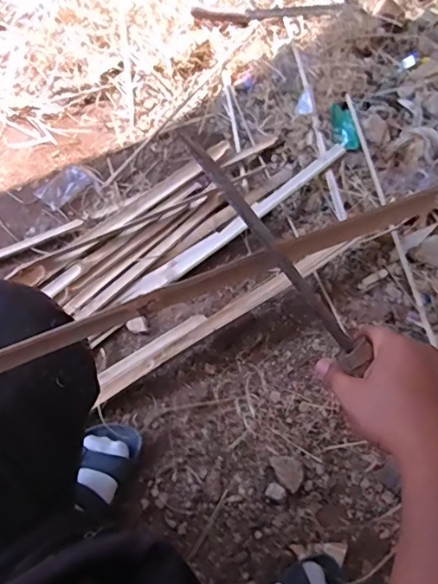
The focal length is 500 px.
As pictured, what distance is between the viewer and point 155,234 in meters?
0.975

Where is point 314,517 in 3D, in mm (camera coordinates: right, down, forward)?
(147, 347, 738)

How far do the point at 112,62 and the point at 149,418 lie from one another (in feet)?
2.749

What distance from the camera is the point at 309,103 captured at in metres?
1.133

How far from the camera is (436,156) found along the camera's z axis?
104.8 centimetres

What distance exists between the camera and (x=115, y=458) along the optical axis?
0.739 m

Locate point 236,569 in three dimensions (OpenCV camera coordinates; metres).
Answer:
(0.026, 0.408, 0.702)

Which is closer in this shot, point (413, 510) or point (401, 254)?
point (413, 510)

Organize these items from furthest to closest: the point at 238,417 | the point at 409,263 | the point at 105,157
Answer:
the point at 105,157 > the point at 409,263 > the point at 238,417

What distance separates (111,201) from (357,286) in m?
0.515

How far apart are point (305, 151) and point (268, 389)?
0.533 meters

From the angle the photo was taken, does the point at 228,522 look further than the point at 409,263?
No

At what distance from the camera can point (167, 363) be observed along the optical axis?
0.863m

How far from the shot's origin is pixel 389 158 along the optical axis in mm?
1047

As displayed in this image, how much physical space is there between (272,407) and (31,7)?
1.065m

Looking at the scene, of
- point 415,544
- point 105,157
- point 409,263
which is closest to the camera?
point 415,544

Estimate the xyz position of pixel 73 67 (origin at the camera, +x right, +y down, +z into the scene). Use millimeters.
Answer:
(-334, -513, 1192)

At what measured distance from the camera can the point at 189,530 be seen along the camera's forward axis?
73.3 cm

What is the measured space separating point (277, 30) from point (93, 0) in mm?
445

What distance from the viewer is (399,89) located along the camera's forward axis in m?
1.132

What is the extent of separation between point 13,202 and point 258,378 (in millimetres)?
619

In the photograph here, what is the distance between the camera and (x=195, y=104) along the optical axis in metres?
1.171

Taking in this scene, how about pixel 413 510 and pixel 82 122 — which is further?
pixel 82 122
